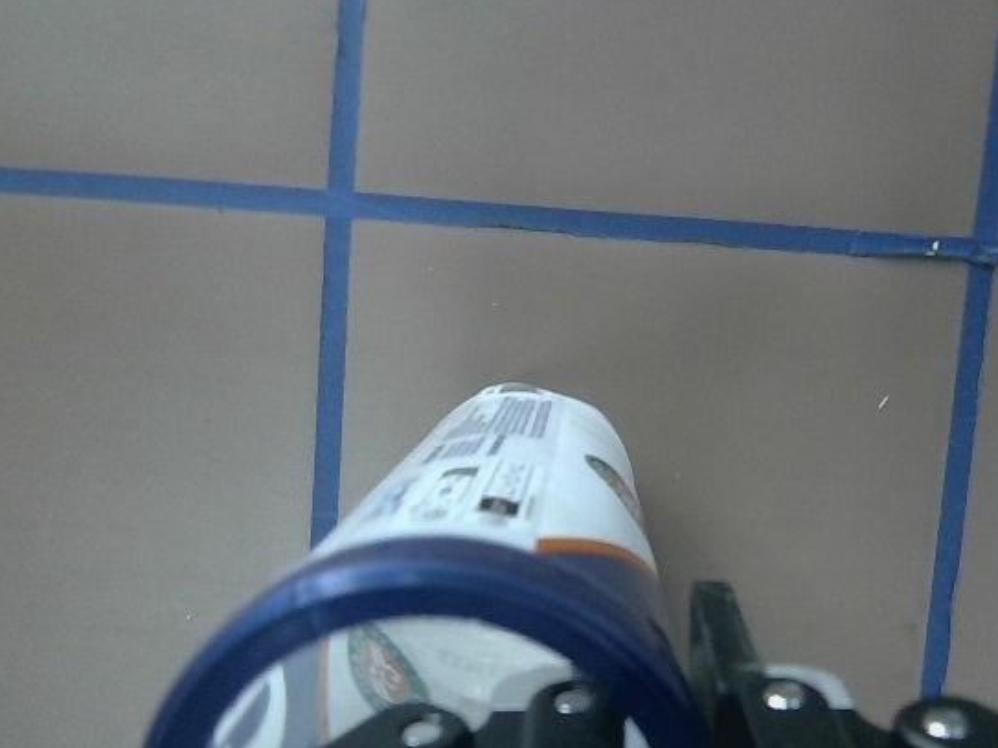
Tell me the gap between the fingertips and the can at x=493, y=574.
~1.9 in.
